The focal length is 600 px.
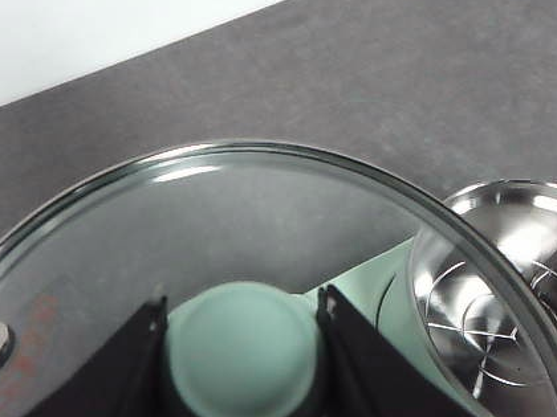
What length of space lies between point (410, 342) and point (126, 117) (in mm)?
336

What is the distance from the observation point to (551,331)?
15.5 centimetres

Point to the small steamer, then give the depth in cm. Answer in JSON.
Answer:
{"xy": [531, 311], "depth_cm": 15.7}

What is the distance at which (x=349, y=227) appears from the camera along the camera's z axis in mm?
461

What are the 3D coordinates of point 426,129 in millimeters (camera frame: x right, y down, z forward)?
(140, -76, 576)

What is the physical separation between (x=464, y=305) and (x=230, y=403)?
290 mm

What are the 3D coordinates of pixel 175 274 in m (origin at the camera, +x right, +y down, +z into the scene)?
(-0.031, 0.020, 0.184)

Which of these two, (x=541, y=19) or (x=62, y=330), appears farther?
(x=541, y=19)

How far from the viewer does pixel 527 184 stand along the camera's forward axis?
0.39 metres

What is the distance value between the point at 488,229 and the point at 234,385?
33.3 cm

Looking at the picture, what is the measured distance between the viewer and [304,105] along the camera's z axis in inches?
22.76

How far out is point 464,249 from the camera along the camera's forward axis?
6.63 inches

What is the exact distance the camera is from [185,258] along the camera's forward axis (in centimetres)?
18.6

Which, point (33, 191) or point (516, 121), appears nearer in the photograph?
point (33, 191)

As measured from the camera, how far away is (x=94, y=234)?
174 millimetres

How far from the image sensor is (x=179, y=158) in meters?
0.18

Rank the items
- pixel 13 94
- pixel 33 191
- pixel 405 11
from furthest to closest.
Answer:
pixel 405 11 → pixel 13 94 → pixel 33 191

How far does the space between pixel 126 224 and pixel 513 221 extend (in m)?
0.30
